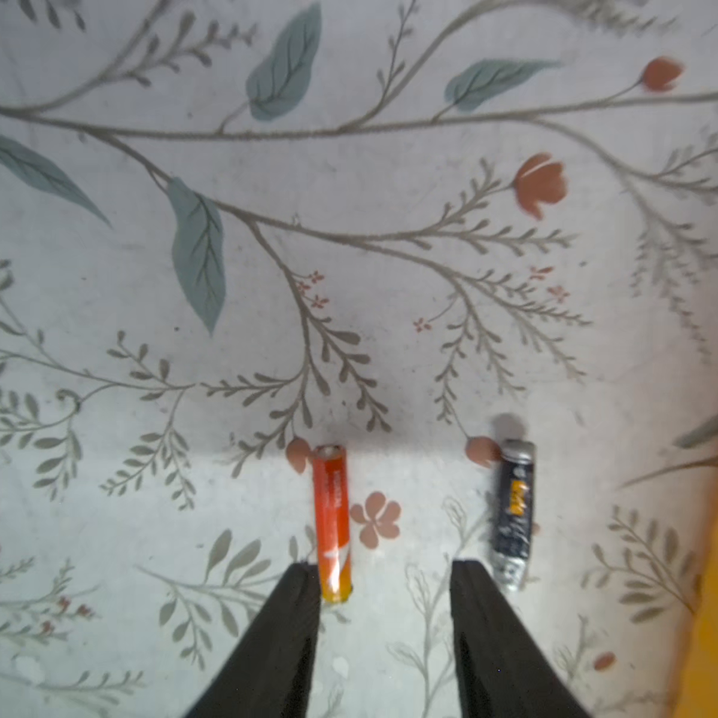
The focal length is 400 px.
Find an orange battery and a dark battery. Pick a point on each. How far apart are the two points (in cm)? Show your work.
Orange battery: at (329, 459), depth ≈ 11.8 cm
Dark battery: at (516, 469), depth ≈ 11.8 cm
Gap across the image ≈ 5.5 cm
Depth gap = 11.8 − 11.8 = 0.0 cm
Total distance = √(gap across the image² + depth gap²) = √(5.5² + 0.0²) = 5.5 cm
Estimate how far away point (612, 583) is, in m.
0.132
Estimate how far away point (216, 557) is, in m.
0.130
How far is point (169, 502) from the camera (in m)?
0.128
